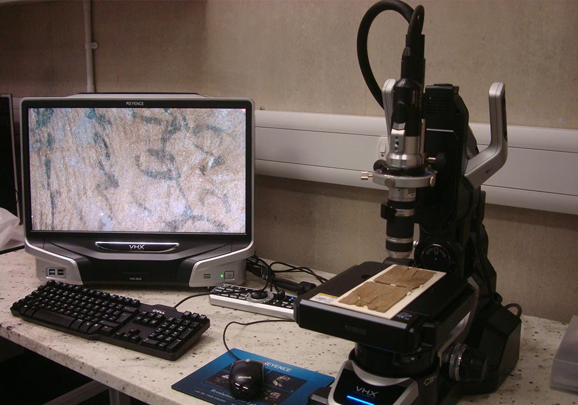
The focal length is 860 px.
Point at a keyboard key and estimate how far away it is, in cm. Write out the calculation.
Location: (53, 317)
Opposite edges: (34, 313), (71, 322)
Apparent span = √((71 − 34)² + (322 − 313)²) = 38 px
Actual span ≈ 8.2 cm
Distance from the camera = focal length × actual span / apparent span = 860 × 8.2 / 38 = 185.6 cm
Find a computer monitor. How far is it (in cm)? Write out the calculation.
Location: (139, 188)
Opposite edges: (24, 181), (251, 195)
Apparent span = √((251 − 24)² + (195 − 181)²) = 227 px
Actual span ≈ 54.3 cm
Distance from the camera = focal length × actual span / apparent span = 860 × 54.3 / 227 = 205.7 cm
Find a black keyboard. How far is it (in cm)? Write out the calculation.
Location: (112, 318)
Opposite edges: (15, 302), (199, 337)
Apparent span = √((199 − 15)² + (337 − 302)²) = 187 px
Actual span ≈ 39.6 cm
Distance from the camera = focal length × actual span / apparent span = 860 × 39.6 / 187 = 182.1 cm
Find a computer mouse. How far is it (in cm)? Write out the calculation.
Location: (245, 379)
Opposite edges: (241, 398), (250, 360)
Apparent span = √((250 − 241)² + (398 − 360)²) = 39 px
Actual span ≈ 7.3 cm
Distance from the camera = focal length × actual span / apparent span = 860 × 7.3 / 39 = 161.0 cm
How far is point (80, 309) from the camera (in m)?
1.85
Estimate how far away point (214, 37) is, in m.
2.33
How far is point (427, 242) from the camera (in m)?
1.64
